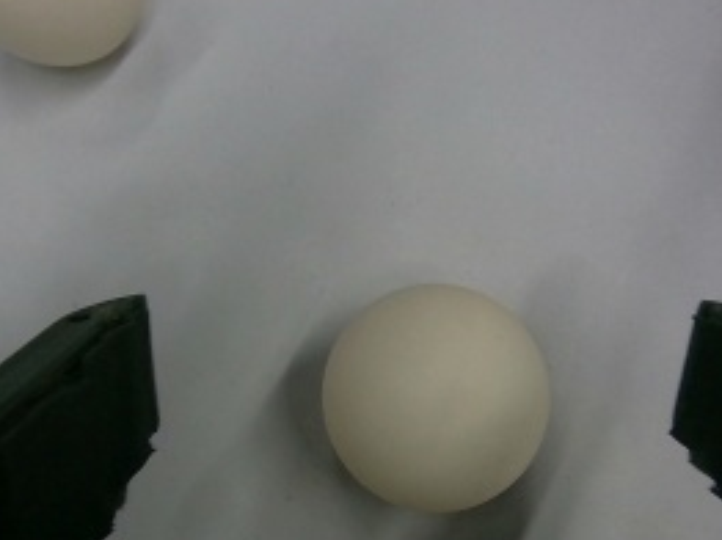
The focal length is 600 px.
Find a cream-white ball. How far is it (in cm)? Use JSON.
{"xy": [436, 373], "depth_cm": 9.1}
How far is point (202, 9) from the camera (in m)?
0.153
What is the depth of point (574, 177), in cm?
14.5
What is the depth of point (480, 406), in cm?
9.1
